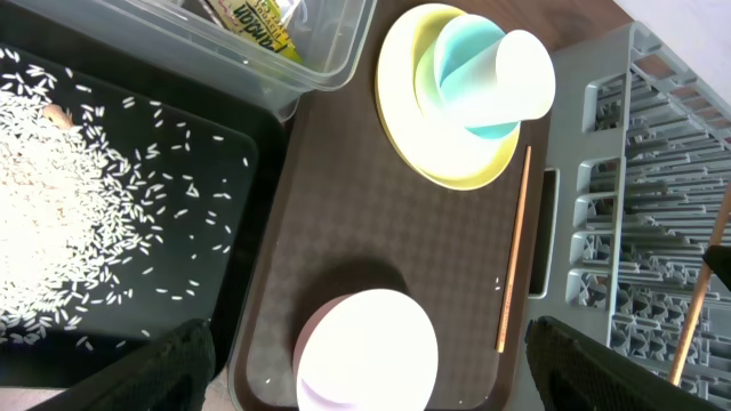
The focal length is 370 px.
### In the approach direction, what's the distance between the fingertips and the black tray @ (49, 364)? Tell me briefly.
It's 8.1cm.

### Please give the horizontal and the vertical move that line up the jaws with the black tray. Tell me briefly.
Adjust 18.6cm to the left and 10.5cm down.

